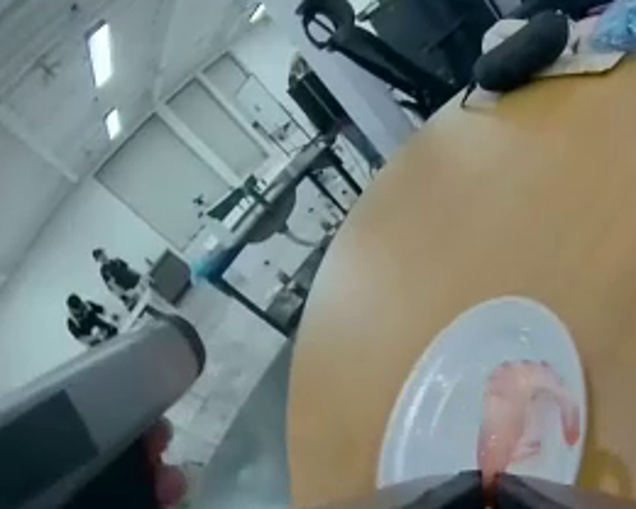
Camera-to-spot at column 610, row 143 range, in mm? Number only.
253

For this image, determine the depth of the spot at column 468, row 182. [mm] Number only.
383

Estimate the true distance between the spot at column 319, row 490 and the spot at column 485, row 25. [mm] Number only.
1988

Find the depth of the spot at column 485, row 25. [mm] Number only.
1556

